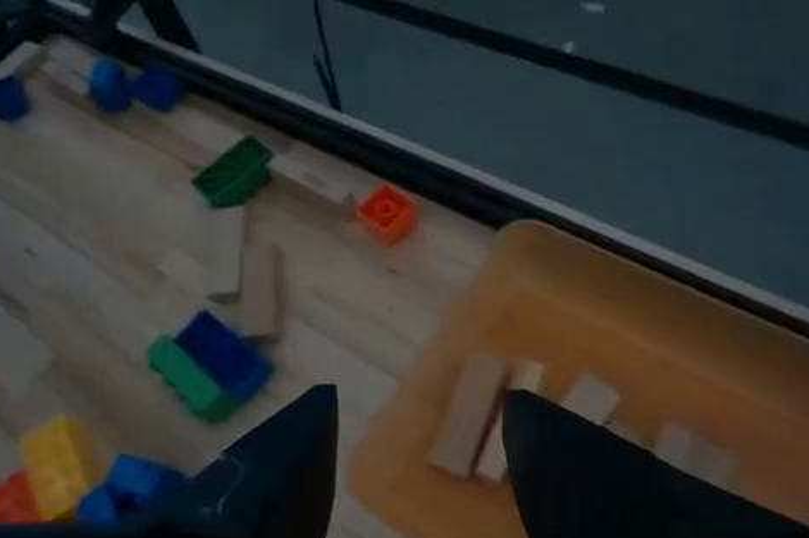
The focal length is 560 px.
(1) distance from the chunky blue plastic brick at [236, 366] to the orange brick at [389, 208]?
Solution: 15.4 cm
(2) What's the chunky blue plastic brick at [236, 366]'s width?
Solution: 3.1 cm
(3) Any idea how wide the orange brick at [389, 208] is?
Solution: 3.9 cm
